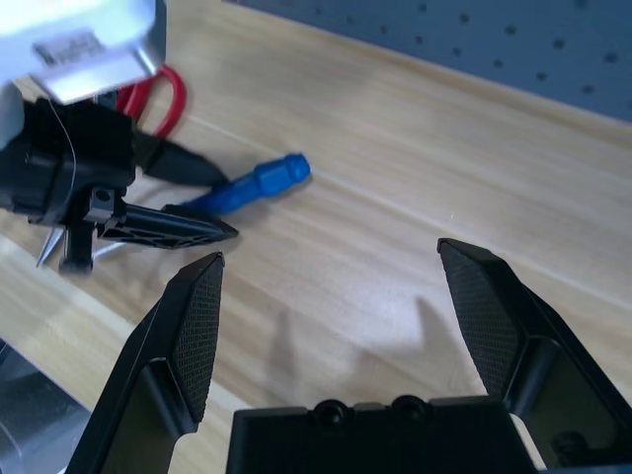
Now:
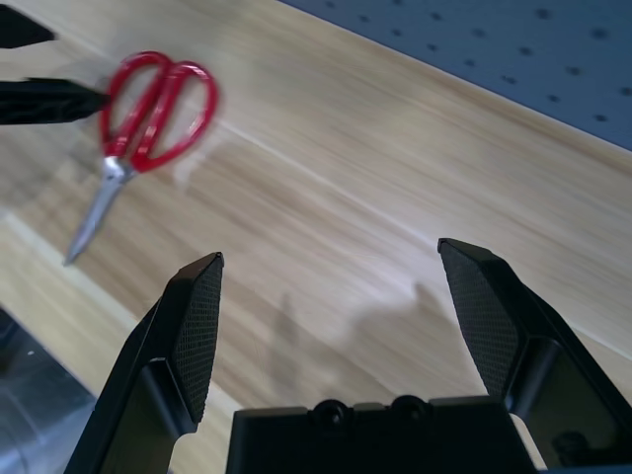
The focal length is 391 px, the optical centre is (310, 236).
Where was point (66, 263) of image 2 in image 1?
[39, 264]
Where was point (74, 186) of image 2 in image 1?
hidden
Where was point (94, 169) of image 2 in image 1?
hidden
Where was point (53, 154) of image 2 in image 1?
hidden
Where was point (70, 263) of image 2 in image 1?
[44, 265]
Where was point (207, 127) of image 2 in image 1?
[178, 122]
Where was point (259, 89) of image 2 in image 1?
[225, 84]
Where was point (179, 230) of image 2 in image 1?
hidden
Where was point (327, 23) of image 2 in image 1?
[286, 21]
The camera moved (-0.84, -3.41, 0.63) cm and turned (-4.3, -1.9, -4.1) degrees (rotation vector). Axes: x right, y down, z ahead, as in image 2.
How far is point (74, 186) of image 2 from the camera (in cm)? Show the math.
Match in image 1: hidden, so can't triangulate
Depth by eye ≈ 27.7 cm
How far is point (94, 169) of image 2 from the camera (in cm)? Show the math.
Match in image 1: hidden, so can't triangulate
Depth by eye ≈ 27.8 cm
